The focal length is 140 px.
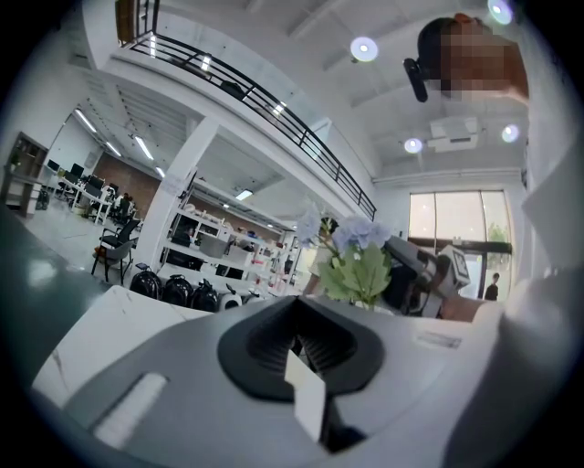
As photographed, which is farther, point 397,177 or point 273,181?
point 397,177

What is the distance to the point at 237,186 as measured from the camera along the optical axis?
346.3 cm

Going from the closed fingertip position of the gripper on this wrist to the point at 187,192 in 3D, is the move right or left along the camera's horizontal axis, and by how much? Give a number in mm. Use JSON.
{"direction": "left", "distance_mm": 1243}

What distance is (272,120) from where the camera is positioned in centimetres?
225.0

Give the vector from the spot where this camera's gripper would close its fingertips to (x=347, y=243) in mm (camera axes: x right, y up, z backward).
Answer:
(70, 33, -83)

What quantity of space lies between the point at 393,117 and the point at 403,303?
17.760 ft

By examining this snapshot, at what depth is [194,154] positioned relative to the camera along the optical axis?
1290 mm

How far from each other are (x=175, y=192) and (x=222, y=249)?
892 millimetres

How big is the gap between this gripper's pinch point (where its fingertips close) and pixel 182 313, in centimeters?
59.5

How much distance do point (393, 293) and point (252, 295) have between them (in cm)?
188.5

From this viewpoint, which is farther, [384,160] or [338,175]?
[384,160]

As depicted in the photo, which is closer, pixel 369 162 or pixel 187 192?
pixel 187 192

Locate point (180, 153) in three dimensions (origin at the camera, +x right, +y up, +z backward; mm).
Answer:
(-1287, 867, -1179)

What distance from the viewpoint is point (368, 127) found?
12.282ft

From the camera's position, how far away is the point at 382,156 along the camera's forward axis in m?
4.679

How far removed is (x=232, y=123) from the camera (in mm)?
1508

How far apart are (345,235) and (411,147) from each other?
5.103 metres

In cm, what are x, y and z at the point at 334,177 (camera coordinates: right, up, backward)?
(104.4, 132.7, -333.5)

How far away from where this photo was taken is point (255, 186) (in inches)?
137.18

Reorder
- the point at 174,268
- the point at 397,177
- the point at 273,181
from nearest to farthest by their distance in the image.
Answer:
the point at 174,268 < the point at 273,181 < the point at 397,177

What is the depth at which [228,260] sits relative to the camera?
73.32 inches

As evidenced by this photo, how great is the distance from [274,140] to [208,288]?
220.8cm

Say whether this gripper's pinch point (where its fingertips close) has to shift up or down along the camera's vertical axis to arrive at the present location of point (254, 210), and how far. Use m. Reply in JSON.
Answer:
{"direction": "up", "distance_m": 0.333}

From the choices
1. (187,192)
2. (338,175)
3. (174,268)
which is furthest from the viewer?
(338,175)

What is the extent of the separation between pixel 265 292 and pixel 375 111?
5620 millimetres

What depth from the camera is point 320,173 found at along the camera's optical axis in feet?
8.197

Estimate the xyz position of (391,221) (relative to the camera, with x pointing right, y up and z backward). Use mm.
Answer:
(3549, 282, -4365)
